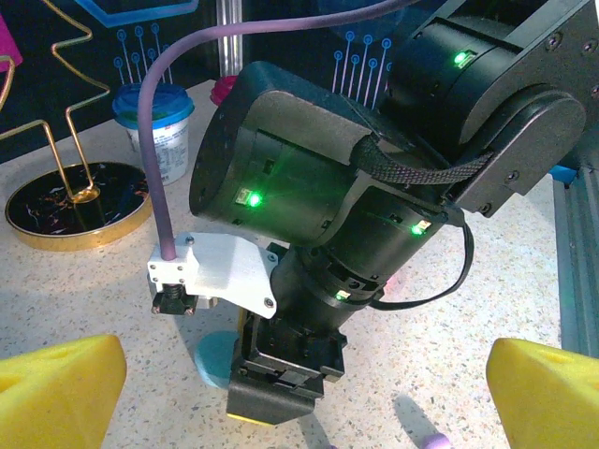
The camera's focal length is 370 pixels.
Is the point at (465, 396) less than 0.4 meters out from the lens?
Yes.
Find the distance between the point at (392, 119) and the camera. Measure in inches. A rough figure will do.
About 8 inches.
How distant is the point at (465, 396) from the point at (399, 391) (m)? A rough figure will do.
About 0.05 meters.
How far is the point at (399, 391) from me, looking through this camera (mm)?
About 292 millimeters.
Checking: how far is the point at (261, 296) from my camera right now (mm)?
About 215 millimeters.
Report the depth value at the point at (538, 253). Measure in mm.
About 436 millimeters.
